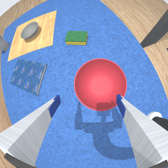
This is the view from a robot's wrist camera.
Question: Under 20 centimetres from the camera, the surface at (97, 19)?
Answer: no

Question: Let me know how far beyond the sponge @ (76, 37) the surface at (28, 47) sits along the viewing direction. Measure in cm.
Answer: approx. 5.5 centimetres

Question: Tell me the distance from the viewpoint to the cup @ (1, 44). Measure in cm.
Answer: approx. 34.1 centimetres

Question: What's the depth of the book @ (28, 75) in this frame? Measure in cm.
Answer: approx. 34.4 centimetres

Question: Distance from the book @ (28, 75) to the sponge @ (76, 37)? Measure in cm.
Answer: approx. 25.7 centimetres

